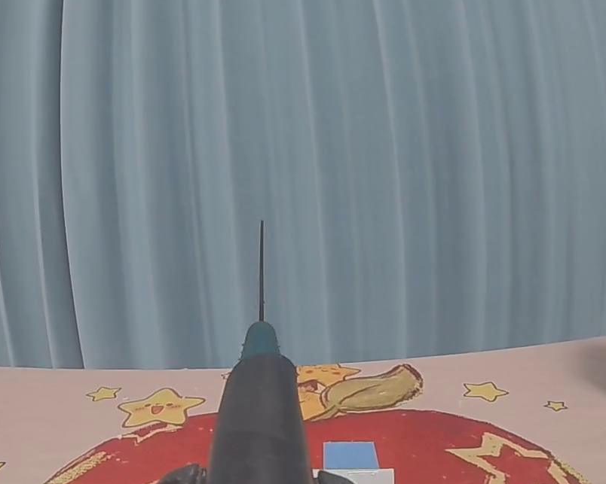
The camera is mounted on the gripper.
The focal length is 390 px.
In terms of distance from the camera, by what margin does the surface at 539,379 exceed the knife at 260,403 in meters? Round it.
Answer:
about 0.26 m
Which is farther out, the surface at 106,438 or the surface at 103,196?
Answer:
the surface at 103,196
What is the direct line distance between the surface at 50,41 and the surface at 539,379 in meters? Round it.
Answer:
about 1.24 m
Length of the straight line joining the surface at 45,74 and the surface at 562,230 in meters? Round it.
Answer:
about 1.40 m
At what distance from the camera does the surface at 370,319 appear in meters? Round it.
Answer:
about 0.91 m
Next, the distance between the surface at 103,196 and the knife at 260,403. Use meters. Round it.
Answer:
about 0.96 m
